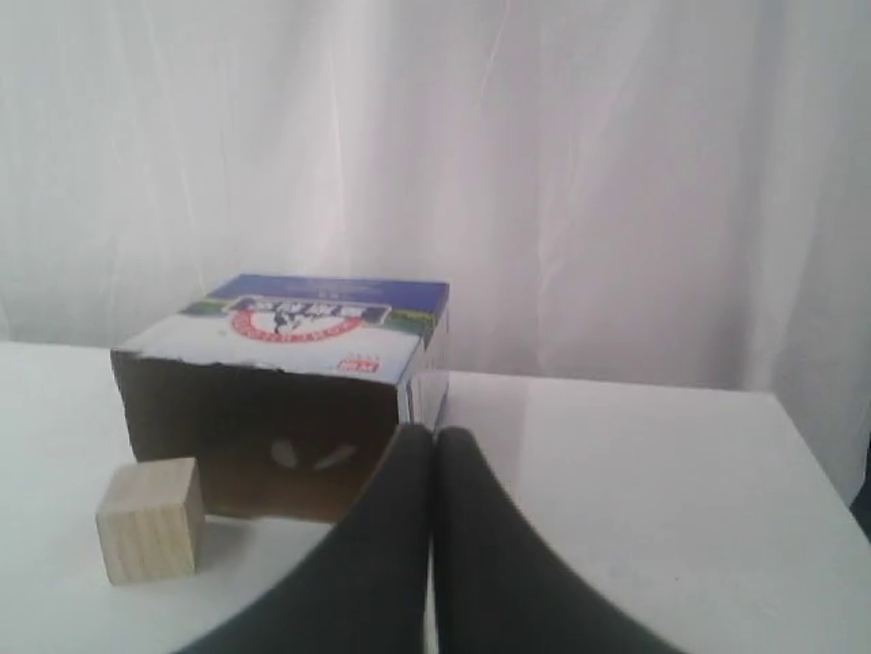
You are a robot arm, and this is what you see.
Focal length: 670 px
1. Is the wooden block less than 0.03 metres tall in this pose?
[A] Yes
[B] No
B
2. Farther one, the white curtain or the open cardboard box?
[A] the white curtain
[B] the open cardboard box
A
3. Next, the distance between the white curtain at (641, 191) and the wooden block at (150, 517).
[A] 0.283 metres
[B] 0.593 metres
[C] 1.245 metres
B
